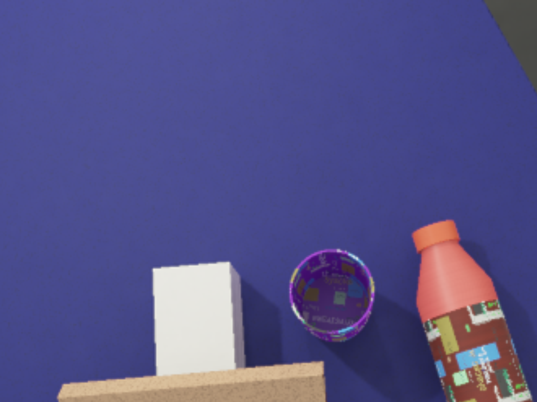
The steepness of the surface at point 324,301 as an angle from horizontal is 0°.
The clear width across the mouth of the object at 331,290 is 0.050m.
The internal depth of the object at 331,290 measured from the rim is 0.070m.
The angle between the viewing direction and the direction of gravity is 16°.
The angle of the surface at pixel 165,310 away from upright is 90°.
